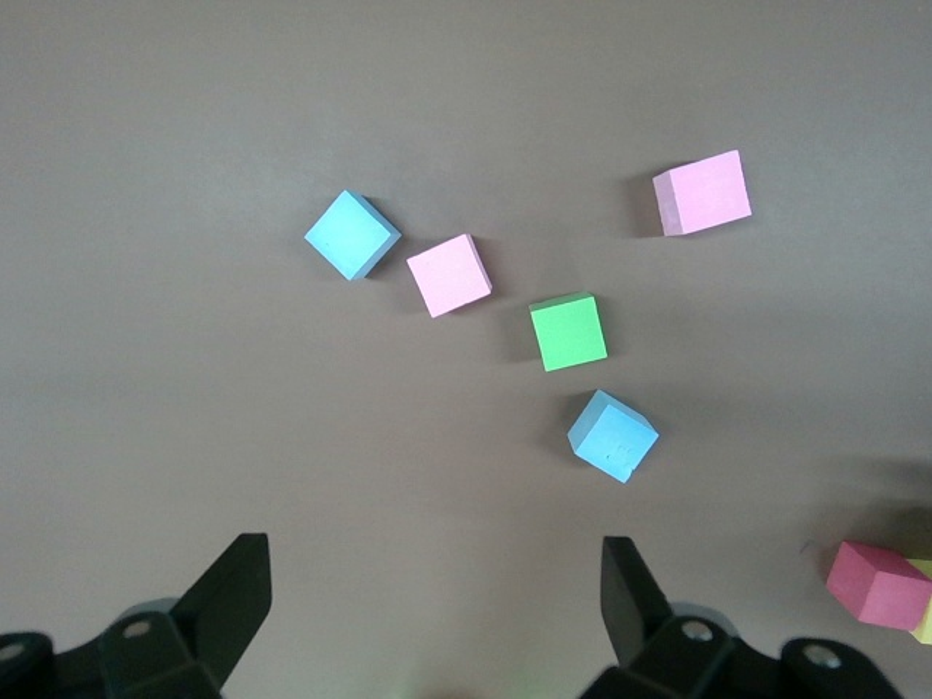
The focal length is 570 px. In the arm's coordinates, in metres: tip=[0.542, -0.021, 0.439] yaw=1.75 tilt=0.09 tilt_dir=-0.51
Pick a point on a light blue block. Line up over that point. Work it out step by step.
Light blue block: pixel (354, 236)
Going straight down, the gripper lands at: (484, 348)
Error right in the picture ≈ -0.119 m
Error up in the picture ≈ 0.117 m
Picture right, in the arm's axes = (cos(yaw), sin(yaw)) = (cos(1.75), sin(1.75)) = (-0.178, 0.984)
Picture up, in the arm's axes = (-sin(yaw), cos(yaw)) = (-0.984, -0.178)
Move = error right × picture right + error up × picture up = -0.119 × (-0.178, 0.984) + 0.117 × (-0.984, -0.178) = (-0.094, -0.138) m
New position = tip + move = (0.542, -0.021) + (-0.094, -0.138) = (0.448, -0.159) m
Length of the move = √((-0.094)² + (-0.138)²) = 0.167 m
Lined up to begin with (within 0.02 m)? 0.167 ≥ 0.02, so no
